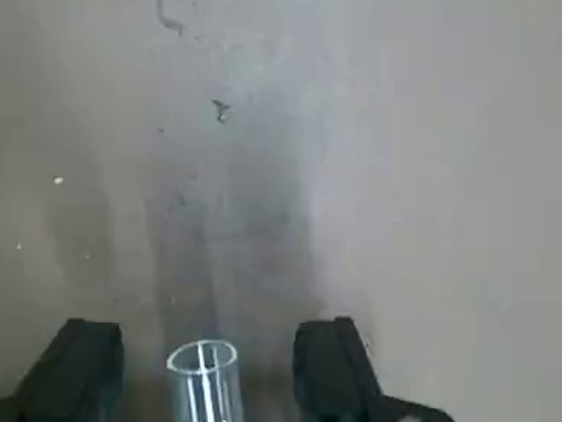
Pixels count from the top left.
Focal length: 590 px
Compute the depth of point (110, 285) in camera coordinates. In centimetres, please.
The camera is separated from point (110, 285) by 19.0 centimetres.
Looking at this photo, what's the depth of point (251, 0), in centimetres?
The camera sees point (251, 0) at a depth of 19.0 centimetres.
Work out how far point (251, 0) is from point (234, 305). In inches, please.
Going straight from point (251, 0) to point (234, 305) covers 3.9 inches.
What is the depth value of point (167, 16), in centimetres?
In this image, the depth of point (167, 16) is roughly 18.8 centimetres.
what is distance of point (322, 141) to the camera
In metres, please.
The distance between the lens and point (322, 141) is 0.194 metres.
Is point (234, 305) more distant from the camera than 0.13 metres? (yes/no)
Yes
